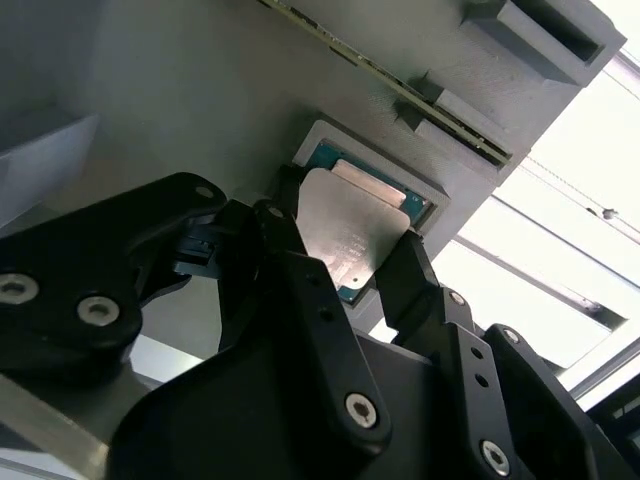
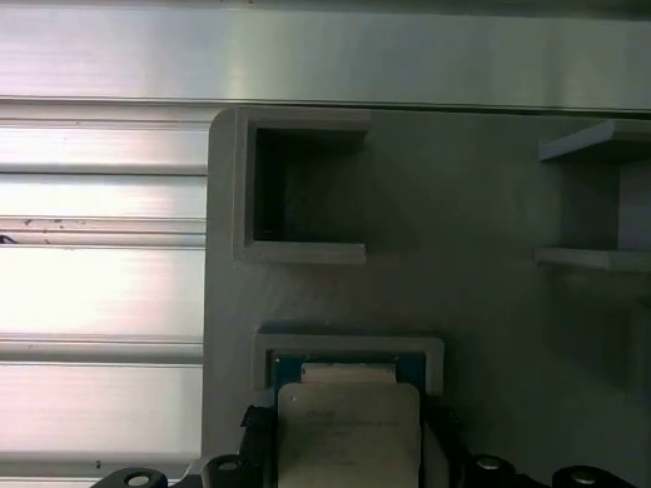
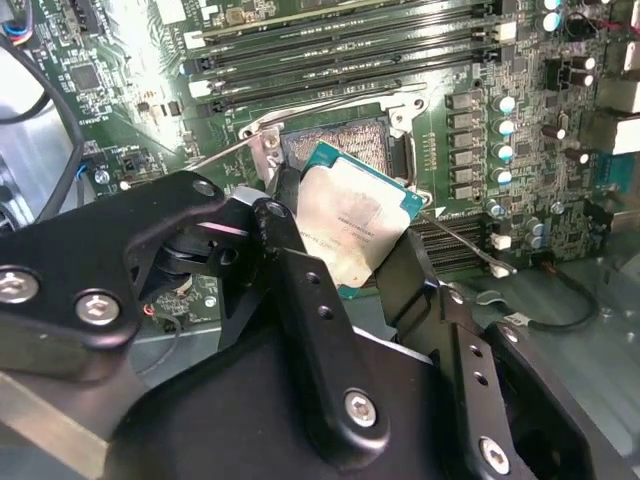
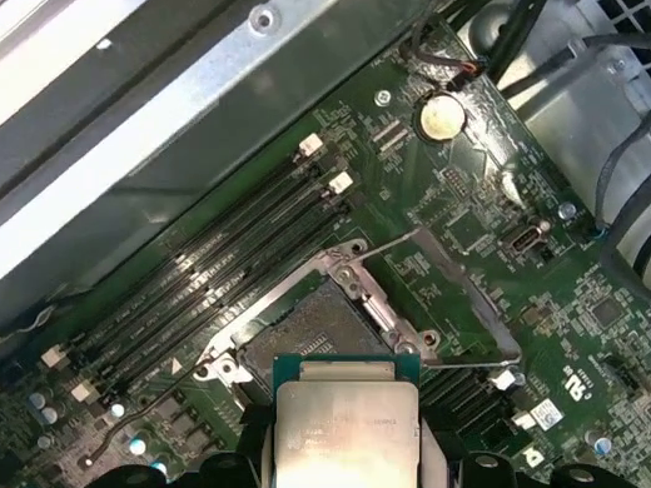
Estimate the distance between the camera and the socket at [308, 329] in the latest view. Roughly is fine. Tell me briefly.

Around 0.23 metres.

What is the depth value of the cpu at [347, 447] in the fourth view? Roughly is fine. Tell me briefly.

Close to 0.14 metres.

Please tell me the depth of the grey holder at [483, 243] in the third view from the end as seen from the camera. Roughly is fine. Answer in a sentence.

That's 0.16 metres.

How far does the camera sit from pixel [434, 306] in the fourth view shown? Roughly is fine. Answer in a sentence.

Pixel [434, 306] in the fourth view shown sits about 0.24 metres away.

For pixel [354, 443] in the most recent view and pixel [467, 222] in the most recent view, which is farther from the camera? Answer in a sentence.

Pixel [467, 222] in the most recent view is deeper.

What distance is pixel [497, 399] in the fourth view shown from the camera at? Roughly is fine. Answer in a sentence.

That's 0.23 metres.

